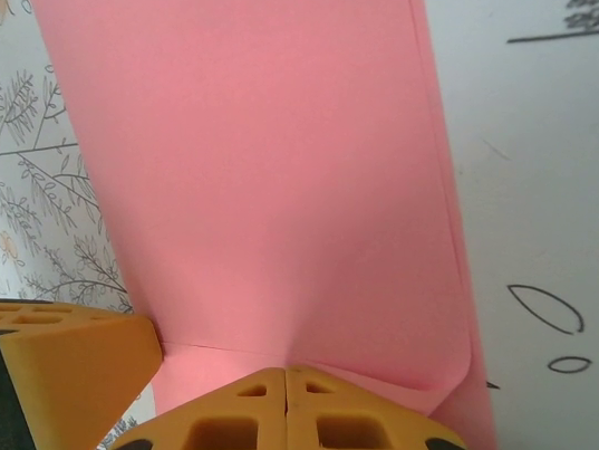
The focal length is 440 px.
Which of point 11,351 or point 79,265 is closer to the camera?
point 11,351

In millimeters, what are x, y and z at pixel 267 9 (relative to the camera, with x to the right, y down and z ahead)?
(-6, -37, 75)

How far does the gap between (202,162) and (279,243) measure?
0.083 ft

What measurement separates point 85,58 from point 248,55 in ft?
0.191

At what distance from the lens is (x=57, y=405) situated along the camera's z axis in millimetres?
91

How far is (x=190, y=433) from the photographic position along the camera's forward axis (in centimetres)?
6.7

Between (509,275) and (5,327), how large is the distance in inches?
4.01

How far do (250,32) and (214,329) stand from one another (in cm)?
6.6

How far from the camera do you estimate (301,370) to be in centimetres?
8.8

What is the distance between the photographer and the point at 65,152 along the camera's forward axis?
0.133 m

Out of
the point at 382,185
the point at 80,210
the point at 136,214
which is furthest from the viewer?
the point at 80,210

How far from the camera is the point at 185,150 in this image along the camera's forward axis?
96mm

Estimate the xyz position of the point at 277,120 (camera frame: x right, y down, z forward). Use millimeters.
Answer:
(-4, -19, 79)

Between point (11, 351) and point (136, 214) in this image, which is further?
point (136, 214)

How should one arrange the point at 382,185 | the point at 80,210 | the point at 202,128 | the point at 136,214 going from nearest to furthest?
the point at 382,185, the point at 202,128, the point at 136,214, the point at 80,210

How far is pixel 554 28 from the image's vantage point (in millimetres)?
52

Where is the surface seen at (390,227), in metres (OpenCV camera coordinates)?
(0.014, 0.000, 0.070)

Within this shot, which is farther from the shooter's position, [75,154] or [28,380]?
[75,154]

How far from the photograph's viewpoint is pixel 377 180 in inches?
2.75

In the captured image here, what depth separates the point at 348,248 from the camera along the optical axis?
76 millimetres

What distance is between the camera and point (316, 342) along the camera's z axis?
0.086 m

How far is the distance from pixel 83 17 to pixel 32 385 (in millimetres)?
88

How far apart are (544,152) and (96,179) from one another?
0.367 ft
